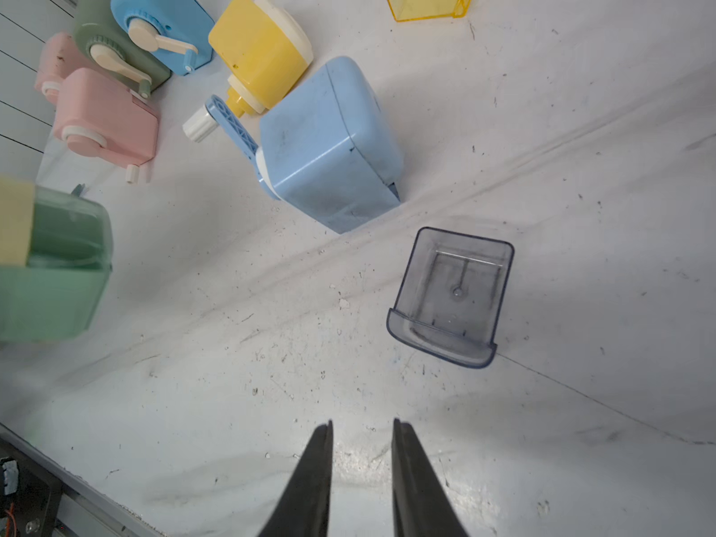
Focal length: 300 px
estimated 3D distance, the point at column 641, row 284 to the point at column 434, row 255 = 0.102 m
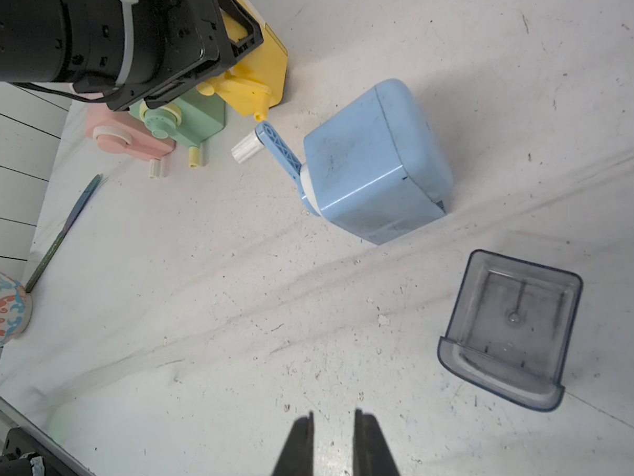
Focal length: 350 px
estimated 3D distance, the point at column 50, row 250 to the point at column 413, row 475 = 0.570 m
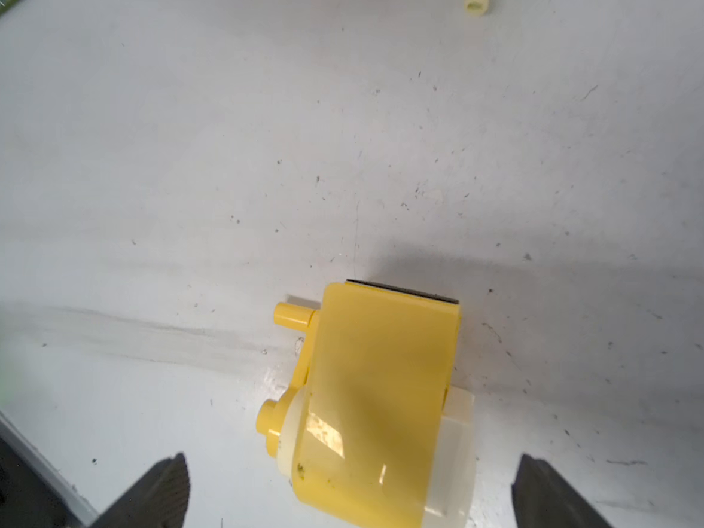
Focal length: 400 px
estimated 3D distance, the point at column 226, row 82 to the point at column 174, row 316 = 0.124 m
